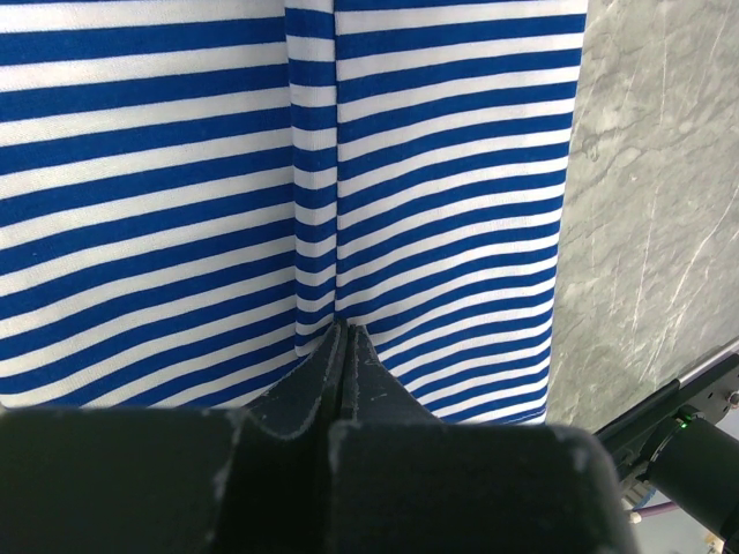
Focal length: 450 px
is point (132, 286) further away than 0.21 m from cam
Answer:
nope
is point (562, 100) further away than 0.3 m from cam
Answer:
nope
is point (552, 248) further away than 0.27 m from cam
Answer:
nope
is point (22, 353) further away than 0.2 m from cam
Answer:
nope
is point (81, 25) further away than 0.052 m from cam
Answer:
yep
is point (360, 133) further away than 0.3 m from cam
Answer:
nope
